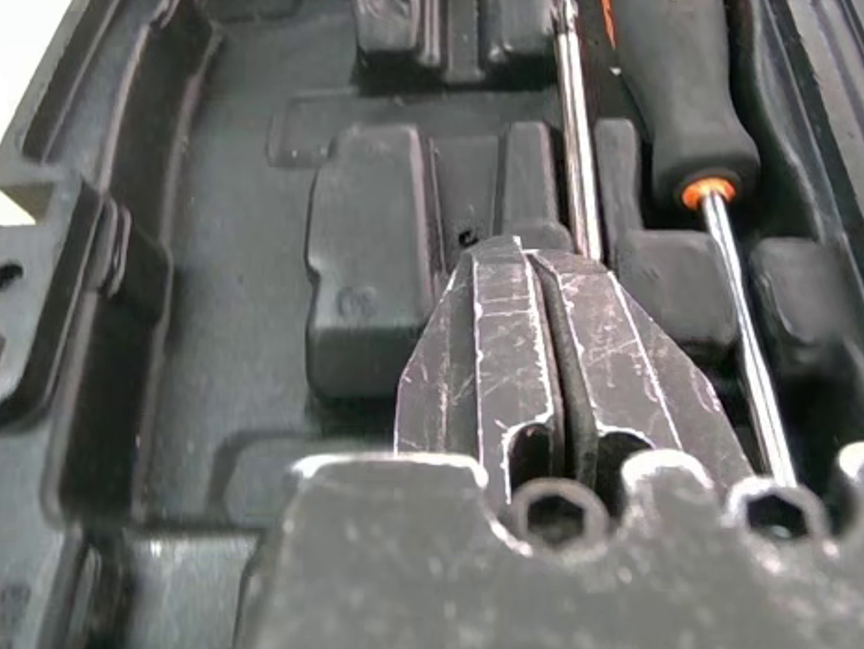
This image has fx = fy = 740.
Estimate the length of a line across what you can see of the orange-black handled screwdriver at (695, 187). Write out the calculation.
Real size ~ 1.8 cm
Endpoints: (656, 197), (757, 174)
Apparent size = sqrt((757 - 656)**2 + (197 - 174)**2) = 104 px
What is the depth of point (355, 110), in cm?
15.9
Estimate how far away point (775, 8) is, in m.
0.148
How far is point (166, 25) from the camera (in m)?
0.156
